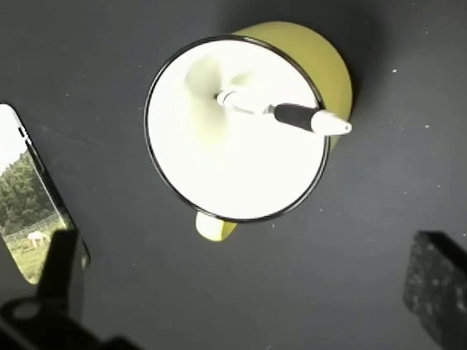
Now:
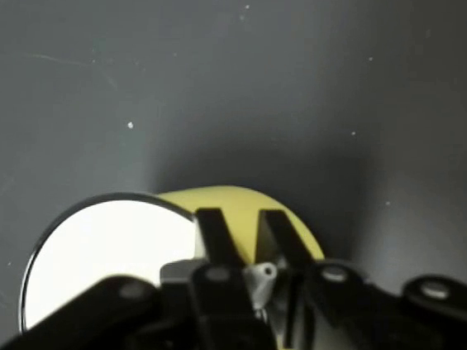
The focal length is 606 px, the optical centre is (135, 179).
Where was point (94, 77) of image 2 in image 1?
out of view
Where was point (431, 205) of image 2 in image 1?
[397, 18]
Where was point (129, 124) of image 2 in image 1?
out of view
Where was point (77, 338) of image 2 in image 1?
on the gripper
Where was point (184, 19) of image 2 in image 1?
out of view
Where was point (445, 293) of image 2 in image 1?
on the gripper
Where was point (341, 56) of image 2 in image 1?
out of view
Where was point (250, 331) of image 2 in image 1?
on the gripper
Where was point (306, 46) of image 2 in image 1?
out of view
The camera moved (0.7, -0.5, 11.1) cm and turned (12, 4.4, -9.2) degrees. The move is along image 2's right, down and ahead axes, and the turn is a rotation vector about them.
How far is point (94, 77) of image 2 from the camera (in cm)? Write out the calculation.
Match in image 1: out of view, so can't triangulate
Estimated depth ≈ 29.6 cm
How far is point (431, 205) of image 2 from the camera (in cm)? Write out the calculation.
Match in image 1: (397, 18)
Lens distortion: small
Without the rotation = (397, 18) rotated by (-12, -4.4, 9.2) degrees = (349, 188)
Shift in x = 349 − 431 = -82 px
Pixels from centre = 349 − 135 = 214 px
Depth = (focal length × move right − pixels from centre × move ahead) / shift = (606 × 0.7 − 214 × 11.1) / (-82) = (424.2 − 2375.4) / (-82) = -1951.2 / (-82) = 23.8 cm
